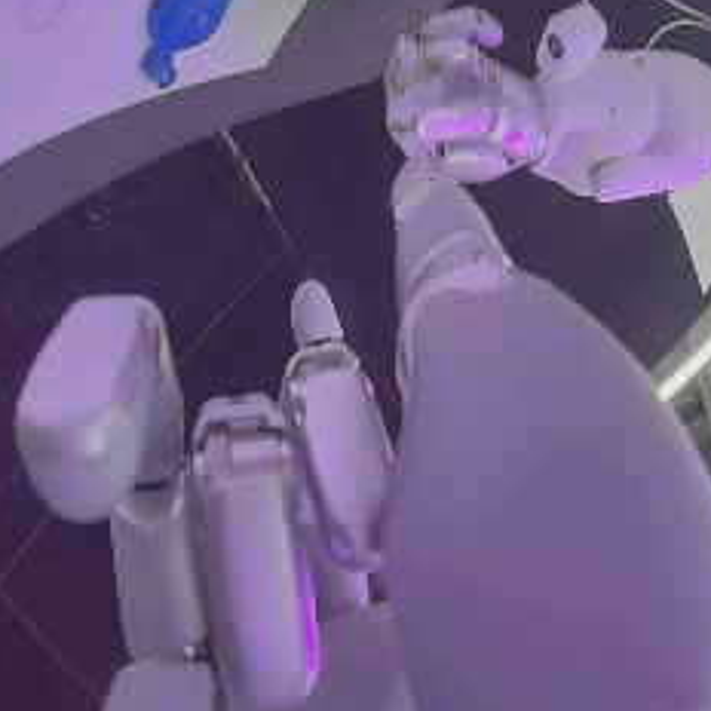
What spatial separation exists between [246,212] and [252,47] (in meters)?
0.749

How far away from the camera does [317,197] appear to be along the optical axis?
1.073 meters

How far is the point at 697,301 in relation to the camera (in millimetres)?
959

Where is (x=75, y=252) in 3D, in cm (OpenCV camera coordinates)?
(-57.1, -15.9, 73.6)

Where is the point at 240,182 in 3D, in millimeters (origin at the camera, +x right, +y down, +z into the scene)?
(-321, -371, 1080)

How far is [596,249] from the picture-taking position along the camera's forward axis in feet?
3.218

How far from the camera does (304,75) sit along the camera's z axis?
50.5cm

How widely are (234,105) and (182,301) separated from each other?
20.82 inches

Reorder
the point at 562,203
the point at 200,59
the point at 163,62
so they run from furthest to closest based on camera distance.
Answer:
the point at 562,203 > the point at 200,59 > the point at 163,62

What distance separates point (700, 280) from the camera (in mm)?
932

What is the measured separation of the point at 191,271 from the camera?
917 millimetres

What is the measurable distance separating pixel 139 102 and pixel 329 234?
829 mm

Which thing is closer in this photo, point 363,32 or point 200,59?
point 200,59

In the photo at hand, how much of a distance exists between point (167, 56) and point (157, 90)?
0.054 m

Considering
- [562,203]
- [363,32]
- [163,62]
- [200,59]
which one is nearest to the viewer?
[163,62]

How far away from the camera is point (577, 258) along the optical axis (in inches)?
39.46

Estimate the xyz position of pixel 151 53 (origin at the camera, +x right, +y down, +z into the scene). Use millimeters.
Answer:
(-145, -160, 239)

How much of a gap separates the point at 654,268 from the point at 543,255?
1.137 ft

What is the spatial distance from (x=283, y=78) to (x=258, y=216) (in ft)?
2.163

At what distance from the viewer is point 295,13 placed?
1.157ft

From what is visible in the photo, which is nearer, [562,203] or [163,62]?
[163,62]

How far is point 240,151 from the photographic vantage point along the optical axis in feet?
3.463

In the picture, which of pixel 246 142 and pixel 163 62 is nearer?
pixel 163 62
